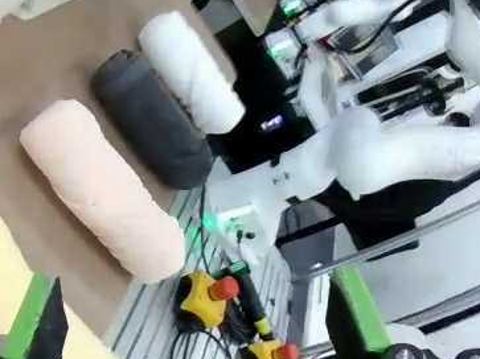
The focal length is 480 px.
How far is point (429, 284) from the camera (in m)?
2.713
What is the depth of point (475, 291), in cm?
61.0
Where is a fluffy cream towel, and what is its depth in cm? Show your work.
Pixel: (91, 178)
Opposite edges: (42, 113), (170, 275)
Span in pixels = √((170 - 42)² + (275 - 113)²) = 206 px
True span ≈ 21.3 cm
Distance = focal length · true span / span in pixels = 480 · 21.3 / 206 = 49.6 cm
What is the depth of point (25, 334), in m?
0.104
